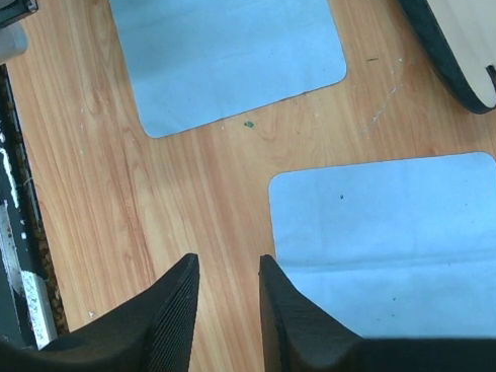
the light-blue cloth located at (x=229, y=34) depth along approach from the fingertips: 0.19 m
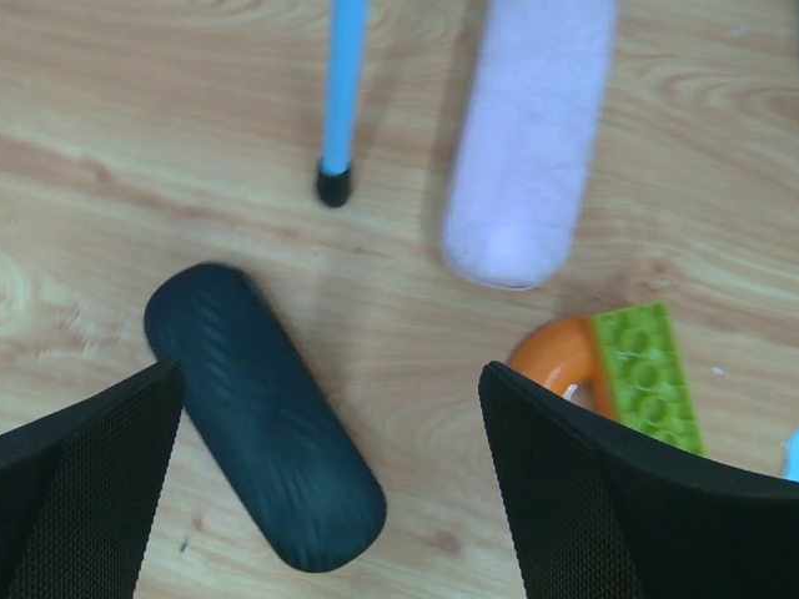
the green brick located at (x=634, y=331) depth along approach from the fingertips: 0.07 m
